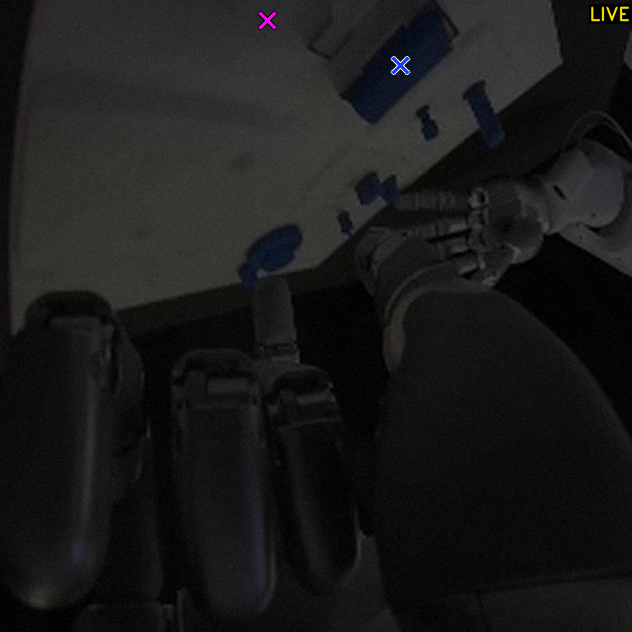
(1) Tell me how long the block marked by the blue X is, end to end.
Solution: ~2.4 in
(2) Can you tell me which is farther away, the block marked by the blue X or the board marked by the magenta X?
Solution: the block
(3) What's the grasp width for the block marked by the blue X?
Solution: ~1.0 in
